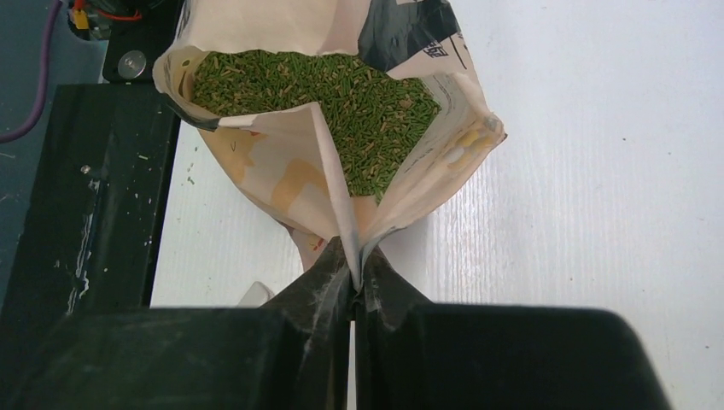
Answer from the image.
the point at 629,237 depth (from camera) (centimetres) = 25.7
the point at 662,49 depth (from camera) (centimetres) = 28.0
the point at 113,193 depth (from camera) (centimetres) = 32.9
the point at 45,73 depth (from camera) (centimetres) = 36.7
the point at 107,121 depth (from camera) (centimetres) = 34.6
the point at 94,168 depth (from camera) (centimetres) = 33.7
